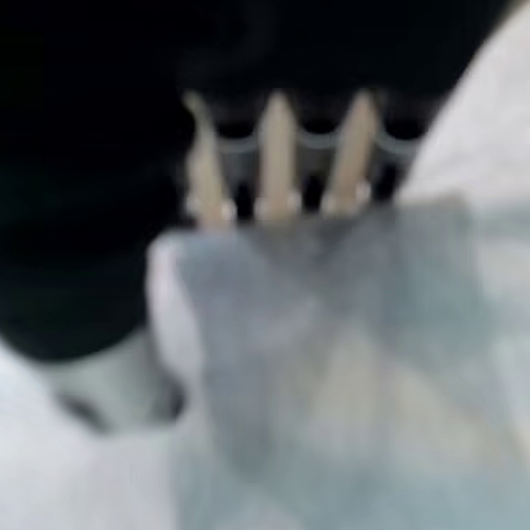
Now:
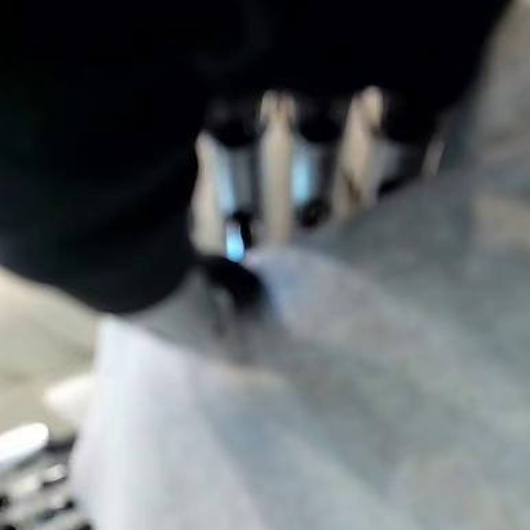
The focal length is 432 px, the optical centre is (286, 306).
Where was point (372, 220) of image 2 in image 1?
moved
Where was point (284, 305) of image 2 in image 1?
moved
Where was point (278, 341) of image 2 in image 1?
moved
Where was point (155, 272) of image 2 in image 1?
on the gripper
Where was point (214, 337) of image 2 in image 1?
moved
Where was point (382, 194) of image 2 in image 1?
on the gripper
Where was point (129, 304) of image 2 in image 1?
on the gripper
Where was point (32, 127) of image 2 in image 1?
on the gripper
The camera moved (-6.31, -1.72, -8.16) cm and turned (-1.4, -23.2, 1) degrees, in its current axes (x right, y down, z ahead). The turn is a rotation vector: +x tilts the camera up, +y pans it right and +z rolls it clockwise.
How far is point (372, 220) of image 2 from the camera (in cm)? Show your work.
Same point in image 1: it moved, so can't triangulate
Depth by eye ≈ 10.1 cm
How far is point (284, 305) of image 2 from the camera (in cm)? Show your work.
Same point in image 1: it moved, so can't triangulate
Depth by eye ≈ 10.1 cm
